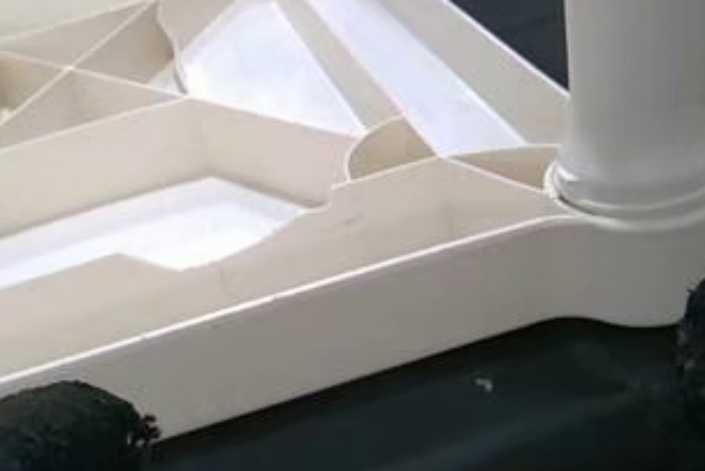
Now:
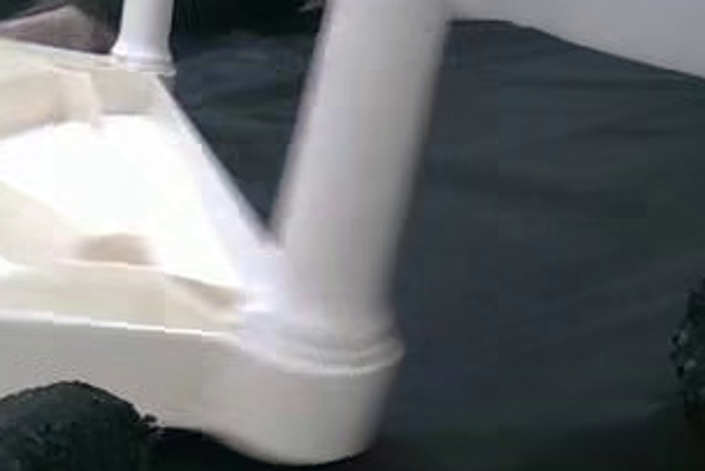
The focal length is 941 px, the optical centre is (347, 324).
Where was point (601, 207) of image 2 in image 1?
out of view
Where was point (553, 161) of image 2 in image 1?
out of view
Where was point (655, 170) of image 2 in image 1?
out of view
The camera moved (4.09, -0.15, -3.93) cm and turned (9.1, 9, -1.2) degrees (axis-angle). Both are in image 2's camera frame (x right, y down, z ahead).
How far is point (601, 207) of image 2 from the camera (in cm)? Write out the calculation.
Match in image 1: out of view, so can't triangulate
Depth by eye ≈ 49.5 cm
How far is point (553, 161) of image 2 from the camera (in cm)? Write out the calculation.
Match in image 1: out of view, so can't triangulate
Depth by eye ≈ 56.9 cm
